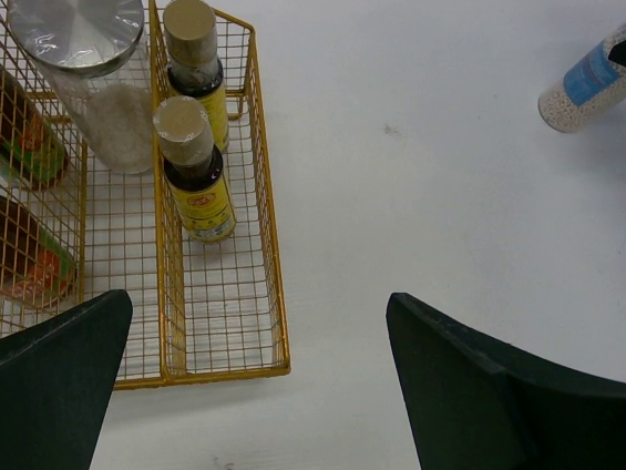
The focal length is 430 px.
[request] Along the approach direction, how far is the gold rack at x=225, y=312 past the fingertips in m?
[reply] The gold rack at x=225, y=312 is 0.118 meters ahead.
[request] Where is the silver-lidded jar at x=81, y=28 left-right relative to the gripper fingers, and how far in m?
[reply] 0.097 meters left, roughly.
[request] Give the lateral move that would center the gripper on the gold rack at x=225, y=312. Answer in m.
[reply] 0.038 meters left, approximately.
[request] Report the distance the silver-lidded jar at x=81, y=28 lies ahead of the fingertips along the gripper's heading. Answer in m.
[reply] That'd be 0.151 meters.
